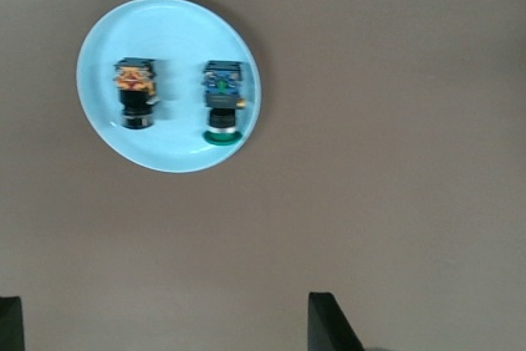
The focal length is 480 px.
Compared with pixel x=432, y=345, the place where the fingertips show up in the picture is higher.
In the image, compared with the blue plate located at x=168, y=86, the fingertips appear lower.
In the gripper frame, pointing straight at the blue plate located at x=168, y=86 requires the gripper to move up.
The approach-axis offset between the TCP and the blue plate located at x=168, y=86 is 0.334 m.
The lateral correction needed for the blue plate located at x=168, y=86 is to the left.
